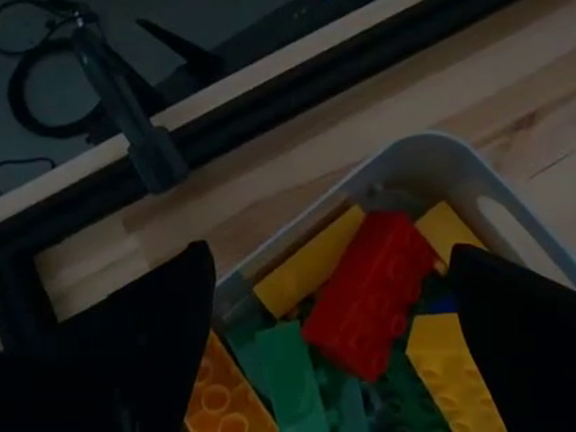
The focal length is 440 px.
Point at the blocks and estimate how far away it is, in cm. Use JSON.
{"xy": [372, 288], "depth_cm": 17.3}
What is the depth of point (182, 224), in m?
0.250
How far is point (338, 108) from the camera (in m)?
0.255
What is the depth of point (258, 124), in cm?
24.0
